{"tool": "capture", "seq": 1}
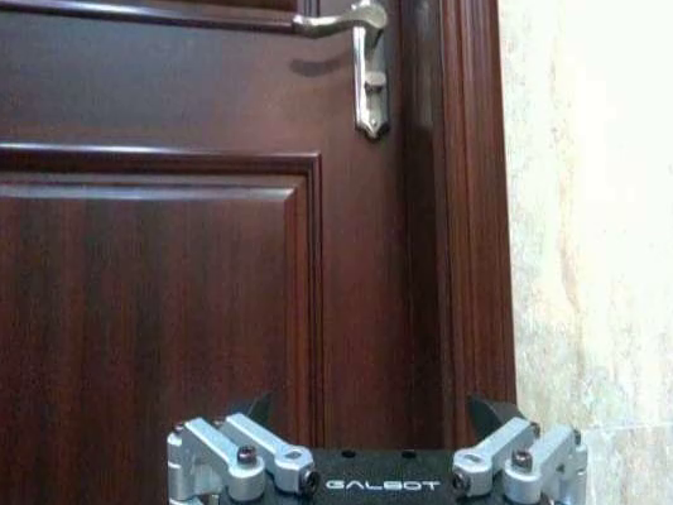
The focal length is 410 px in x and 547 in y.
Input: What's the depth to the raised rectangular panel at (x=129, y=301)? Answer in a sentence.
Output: That's 48.5 centimetres.
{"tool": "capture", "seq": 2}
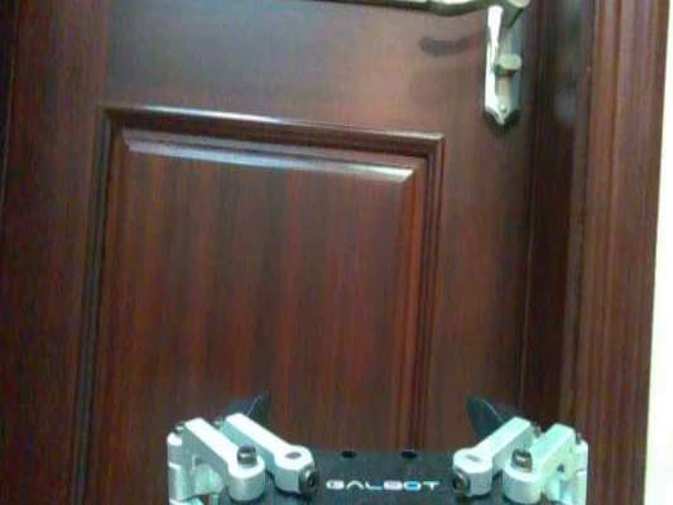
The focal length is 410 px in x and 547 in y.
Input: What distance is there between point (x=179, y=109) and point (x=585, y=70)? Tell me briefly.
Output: Somewhere around 46.6 centimetres.
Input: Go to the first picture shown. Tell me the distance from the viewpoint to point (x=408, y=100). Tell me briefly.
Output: Depth: 52.6 centimetres.
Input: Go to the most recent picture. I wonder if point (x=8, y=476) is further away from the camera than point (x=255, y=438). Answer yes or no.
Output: Yes
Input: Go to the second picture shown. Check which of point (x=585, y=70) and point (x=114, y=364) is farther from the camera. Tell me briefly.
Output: point (x=114, y=364)
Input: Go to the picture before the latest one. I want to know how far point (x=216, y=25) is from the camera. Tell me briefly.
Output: Looks like 52.7 centimetres.
